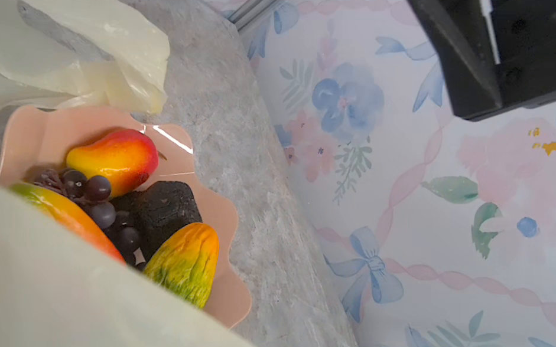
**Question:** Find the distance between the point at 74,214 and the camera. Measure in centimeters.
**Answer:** 22.1

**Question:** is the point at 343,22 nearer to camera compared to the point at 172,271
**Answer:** No

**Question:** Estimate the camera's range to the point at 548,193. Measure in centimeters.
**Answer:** 66.2

